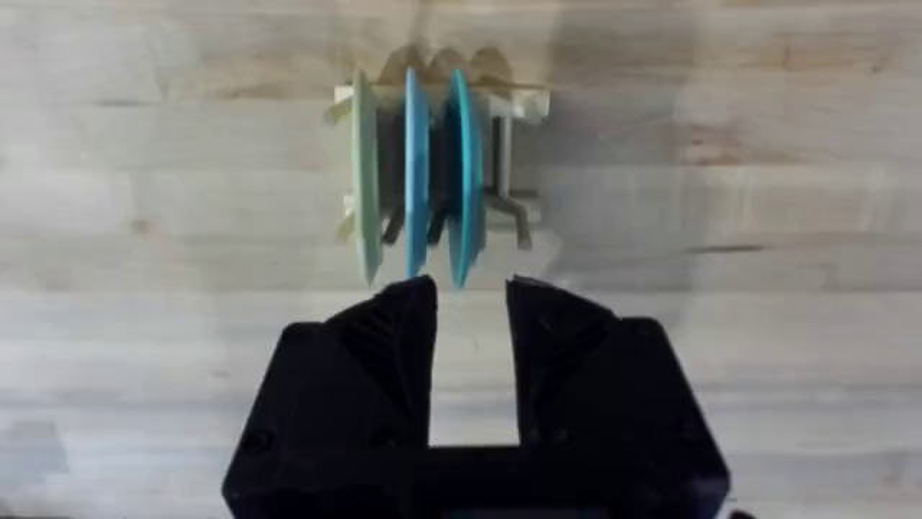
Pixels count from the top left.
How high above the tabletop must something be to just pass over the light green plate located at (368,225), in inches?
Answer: 4.4in.
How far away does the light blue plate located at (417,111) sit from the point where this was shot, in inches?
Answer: 9.3in.
